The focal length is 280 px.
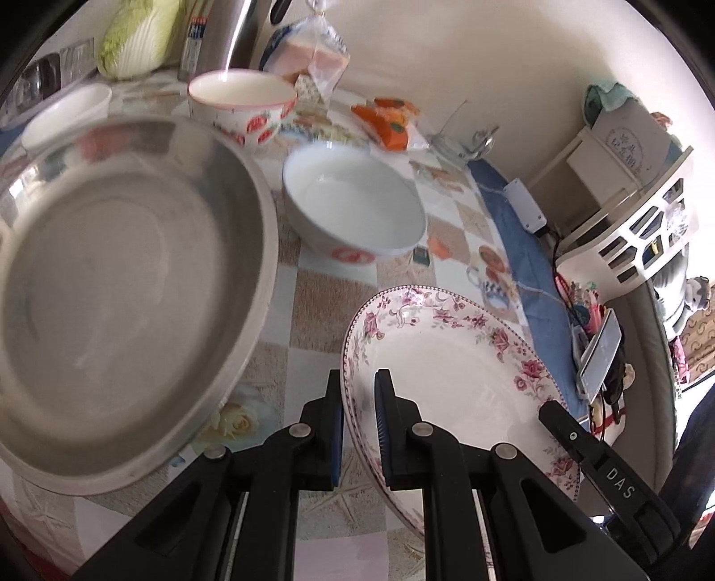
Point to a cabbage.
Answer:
(138,35)

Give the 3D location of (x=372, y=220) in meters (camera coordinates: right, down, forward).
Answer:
(0.013, -0.072, 0.219)

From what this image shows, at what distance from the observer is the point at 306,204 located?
0.635 feet

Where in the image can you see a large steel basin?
(120,294)

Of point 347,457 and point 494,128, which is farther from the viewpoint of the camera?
point 494,128

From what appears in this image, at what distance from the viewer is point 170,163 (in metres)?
0.132

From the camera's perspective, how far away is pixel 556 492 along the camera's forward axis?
0.045 meters

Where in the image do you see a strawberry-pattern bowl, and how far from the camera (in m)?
(241, 107), 0.165 m

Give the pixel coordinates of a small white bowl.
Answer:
(67,114)

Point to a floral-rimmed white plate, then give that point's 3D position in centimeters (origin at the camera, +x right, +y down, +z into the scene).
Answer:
(452, 371), at (6.6, 4.4, 17.8)

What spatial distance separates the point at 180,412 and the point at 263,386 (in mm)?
66

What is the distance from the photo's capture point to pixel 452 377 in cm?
17.5

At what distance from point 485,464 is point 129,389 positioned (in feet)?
0.505

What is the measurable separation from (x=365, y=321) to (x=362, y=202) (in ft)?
0.398

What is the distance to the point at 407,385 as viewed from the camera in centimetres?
15.5

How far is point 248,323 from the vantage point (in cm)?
10.7

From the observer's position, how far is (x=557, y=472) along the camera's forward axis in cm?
11.7

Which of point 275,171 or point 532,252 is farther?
point 532,252

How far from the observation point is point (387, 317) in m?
0.166

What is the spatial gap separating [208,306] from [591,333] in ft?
1.927

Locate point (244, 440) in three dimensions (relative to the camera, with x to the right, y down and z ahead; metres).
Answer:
(-0.063, 0.074, 0.131)

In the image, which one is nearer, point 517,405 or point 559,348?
point 517,405
